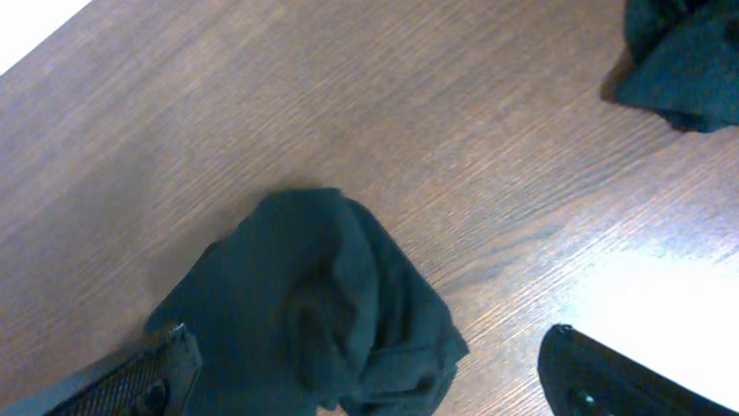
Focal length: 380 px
Under 330 millimeters from my fingertips to the dark cloth at (314, 313)? Return a boolean.
Answer:
True
